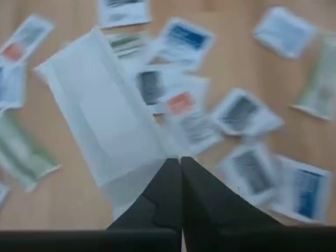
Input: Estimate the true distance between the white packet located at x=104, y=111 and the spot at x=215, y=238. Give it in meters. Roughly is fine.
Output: 0.07
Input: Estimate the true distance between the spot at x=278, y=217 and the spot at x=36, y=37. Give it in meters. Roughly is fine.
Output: 0.29
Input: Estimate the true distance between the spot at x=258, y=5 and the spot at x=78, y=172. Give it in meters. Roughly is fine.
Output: 0.26
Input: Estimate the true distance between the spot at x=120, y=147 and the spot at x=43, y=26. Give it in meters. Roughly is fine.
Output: 0.24
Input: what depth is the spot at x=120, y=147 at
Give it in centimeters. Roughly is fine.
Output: 11
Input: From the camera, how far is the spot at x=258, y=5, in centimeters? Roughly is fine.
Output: 31
